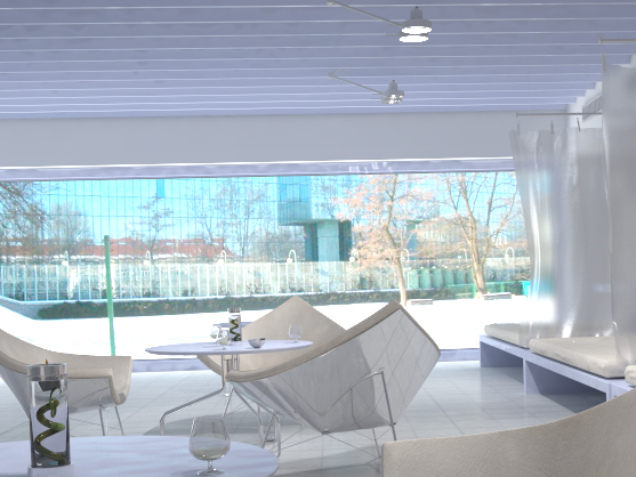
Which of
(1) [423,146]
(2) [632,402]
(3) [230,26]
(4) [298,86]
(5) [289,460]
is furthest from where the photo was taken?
(1) [423,146]

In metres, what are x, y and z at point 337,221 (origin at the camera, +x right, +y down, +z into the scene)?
(0.23, -0.19, 11.67)

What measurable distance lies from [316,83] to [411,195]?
11.3ft

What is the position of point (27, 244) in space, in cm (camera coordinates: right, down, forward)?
(-323, 8, 1170)

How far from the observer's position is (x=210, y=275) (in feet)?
38.3

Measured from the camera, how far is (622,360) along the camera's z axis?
4.77m

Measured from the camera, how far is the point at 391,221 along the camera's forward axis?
459 inches

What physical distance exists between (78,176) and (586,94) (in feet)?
16.0

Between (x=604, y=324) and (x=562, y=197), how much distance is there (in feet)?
3.12

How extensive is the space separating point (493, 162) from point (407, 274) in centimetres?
211

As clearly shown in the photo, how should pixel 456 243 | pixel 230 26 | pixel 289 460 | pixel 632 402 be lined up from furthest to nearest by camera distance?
pixel 456 243, pixel 230 26, pixel 289 460, pixel 632 402

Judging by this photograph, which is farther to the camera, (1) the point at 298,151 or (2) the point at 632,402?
(1) the point at 298,151

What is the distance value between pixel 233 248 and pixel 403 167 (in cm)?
256

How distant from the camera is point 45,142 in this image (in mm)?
9954

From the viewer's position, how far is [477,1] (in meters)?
6.04

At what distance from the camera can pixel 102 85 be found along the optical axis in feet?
28.0

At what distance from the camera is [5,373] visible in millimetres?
4784

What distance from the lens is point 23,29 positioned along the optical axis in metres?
6.78

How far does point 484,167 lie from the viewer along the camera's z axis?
1003cm

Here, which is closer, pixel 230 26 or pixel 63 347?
pixel 230 26

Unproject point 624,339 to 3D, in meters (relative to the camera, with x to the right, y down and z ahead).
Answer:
(1.48, 0.49, 4.79)

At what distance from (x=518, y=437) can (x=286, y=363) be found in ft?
6.09

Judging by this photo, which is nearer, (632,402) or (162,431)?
(632,402)
